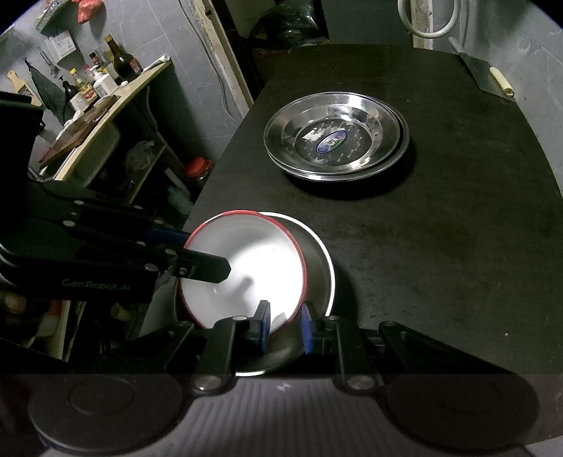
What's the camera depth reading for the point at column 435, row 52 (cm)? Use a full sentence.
From the lens, the point at column 435, row 52 is about 39.5 cm away.
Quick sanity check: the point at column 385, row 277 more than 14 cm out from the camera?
yes
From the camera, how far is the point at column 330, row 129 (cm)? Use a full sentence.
The camera is separated from the point at column 330, row 129 by 30.5 cm.
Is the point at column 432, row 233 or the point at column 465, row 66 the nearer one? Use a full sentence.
In this photo, of the point at column 432, row 233 and the point at column 465, row 66, the one closer to the camera is the point at column 432, row 233.
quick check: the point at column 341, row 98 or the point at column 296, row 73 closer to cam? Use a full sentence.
Of the point at column 341, row 98 and the point at column 296, row 73, the lower depth value goes to the point at column 341, row 98.
